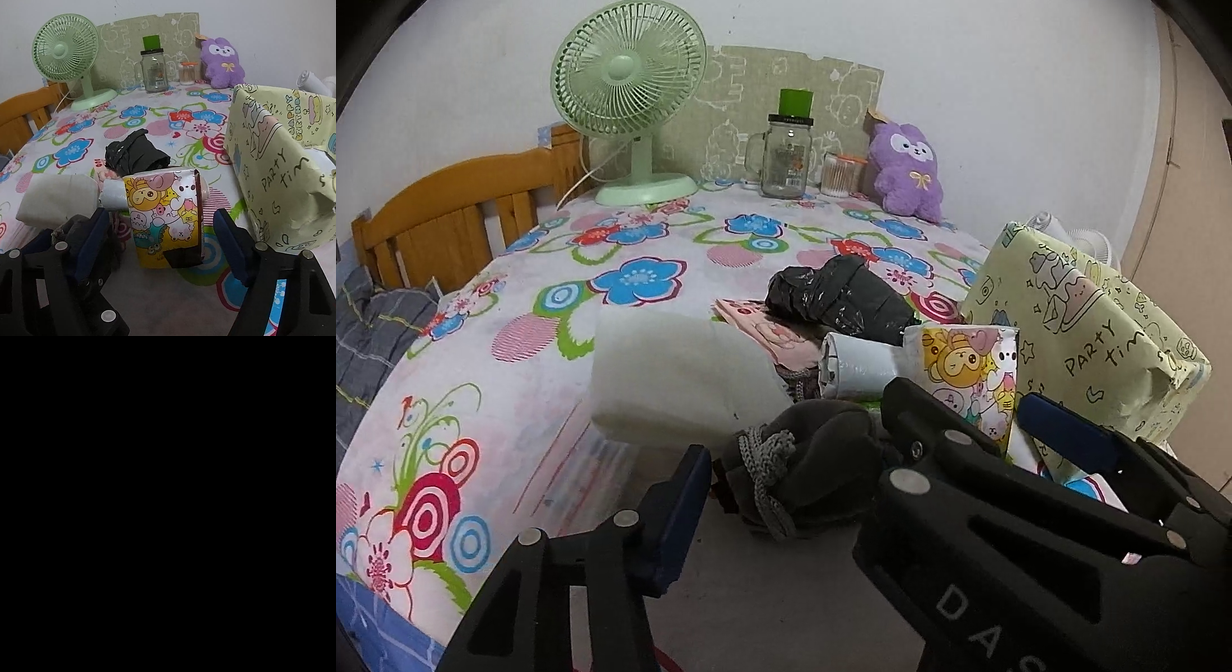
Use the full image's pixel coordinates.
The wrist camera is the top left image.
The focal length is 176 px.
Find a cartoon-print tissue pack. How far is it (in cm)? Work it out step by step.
Location: (165, 218)
Opposite edges: (131, 225), (202, 213)
Size in the image = √((202 − 131)² + (225 − 213)²) = 72 px
Physical size ≈ 4.9 cm
Depth = focal length × physical size ÷ size in the image = 176 × 4.9 ÷ 72 = 12.0 cm
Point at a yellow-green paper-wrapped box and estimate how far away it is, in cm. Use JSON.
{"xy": [304, 169], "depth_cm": 6.5}
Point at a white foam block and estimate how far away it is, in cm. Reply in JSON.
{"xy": [60, 198], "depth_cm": 15.4}
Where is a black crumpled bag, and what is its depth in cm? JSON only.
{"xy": [134, 152], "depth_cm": 17.6}
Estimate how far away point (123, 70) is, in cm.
59.6
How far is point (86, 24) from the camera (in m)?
0.323
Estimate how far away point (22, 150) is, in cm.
35.5
